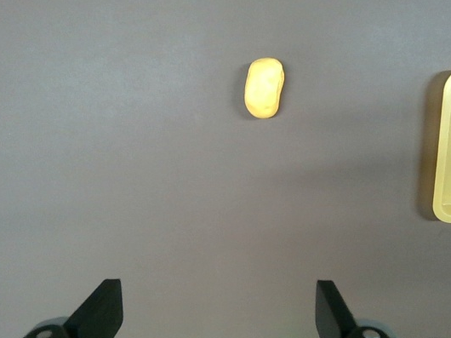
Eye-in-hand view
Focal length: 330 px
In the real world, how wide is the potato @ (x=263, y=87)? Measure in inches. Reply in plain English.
The real-world width of the potato @ (x=263, y=87) is close to 2.3 in.
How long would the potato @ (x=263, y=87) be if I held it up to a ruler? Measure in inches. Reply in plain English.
Tip to tip, the potato @ (x=263, y=87) measures about 3.7 in.
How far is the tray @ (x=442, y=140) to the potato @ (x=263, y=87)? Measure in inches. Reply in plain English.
The distance of the tray @ (x=442, y=140) from the potato @ (x=263, y=87) is about 12.1 in.
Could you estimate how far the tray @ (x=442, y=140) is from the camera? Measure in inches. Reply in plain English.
Measured from the camera, the tray @ (x=442, y=140) is 21.2 in away.
